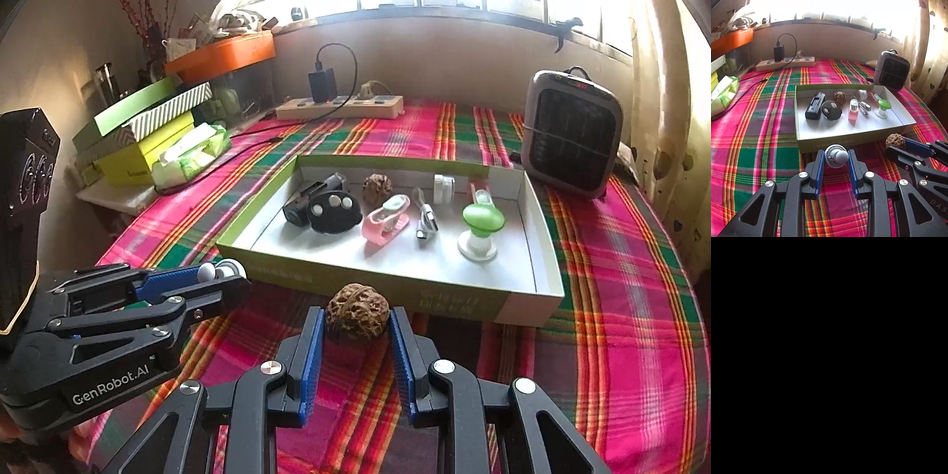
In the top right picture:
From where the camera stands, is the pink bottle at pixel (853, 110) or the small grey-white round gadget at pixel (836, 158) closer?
The small grey-white round gadget
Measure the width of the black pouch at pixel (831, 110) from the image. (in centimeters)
4 centimeters
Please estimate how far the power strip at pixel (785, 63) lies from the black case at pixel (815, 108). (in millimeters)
309 millimeters
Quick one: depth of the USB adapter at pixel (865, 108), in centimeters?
24 centimeters
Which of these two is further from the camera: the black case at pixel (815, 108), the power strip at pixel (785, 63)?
The power strip
